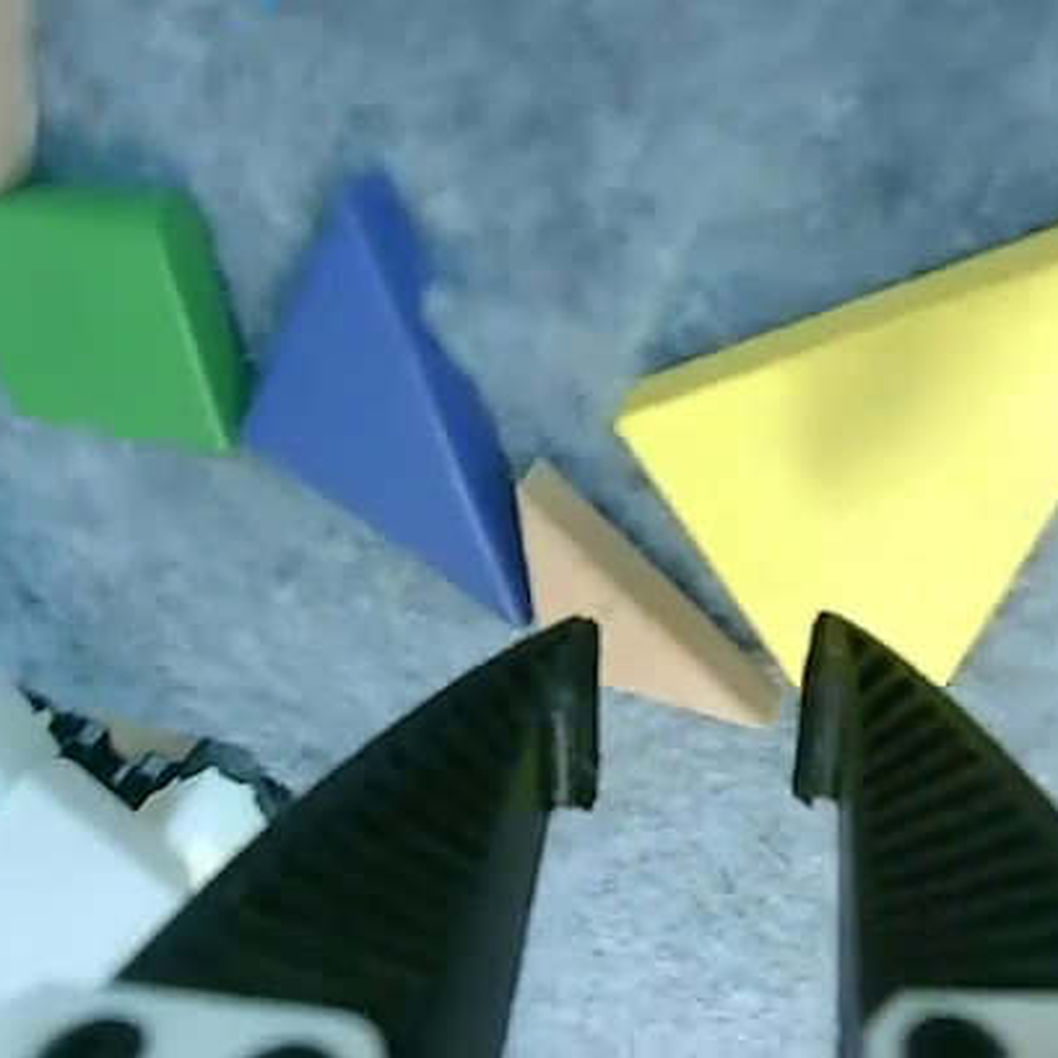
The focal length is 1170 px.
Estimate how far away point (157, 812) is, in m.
0.221
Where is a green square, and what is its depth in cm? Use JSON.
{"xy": [92, 287], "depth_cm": 14.9}
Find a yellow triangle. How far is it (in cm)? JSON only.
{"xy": [872, 461], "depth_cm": 12.8}
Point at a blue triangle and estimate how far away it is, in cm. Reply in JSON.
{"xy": [362, 409], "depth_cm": 14.8}
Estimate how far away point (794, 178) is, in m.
0.121
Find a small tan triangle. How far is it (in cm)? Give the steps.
Position in the image: (669, 656)
Edge pixels: (521, 521), (733, 720)
Apparent size = √((733 − 521)² + (720 − 521)²) = 291 px
True size ≈ 4.0 cm
Depth = focal length × true size / apparent size = 1170 × 4.0 / 291 = 16.1 cm
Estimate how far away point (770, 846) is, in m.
0.189
